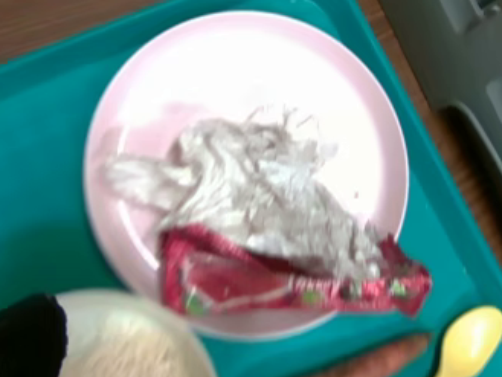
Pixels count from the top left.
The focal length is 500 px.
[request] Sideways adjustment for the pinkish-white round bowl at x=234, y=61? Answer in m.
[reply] Measured left/right from the fingertips, the pinkish-white round bowl sits 0.041 m to the left.
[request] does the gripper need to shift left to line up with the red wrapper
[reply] Yep.
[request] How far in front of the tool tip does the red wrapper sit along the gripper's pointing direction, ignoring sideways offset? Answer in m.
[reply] Along the gripper's pointing direction, the red wrapper lies ahead of the fingertips by 0.125 m.
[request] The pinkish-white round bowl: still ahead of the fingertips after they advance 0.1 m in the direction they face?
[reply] Yep.
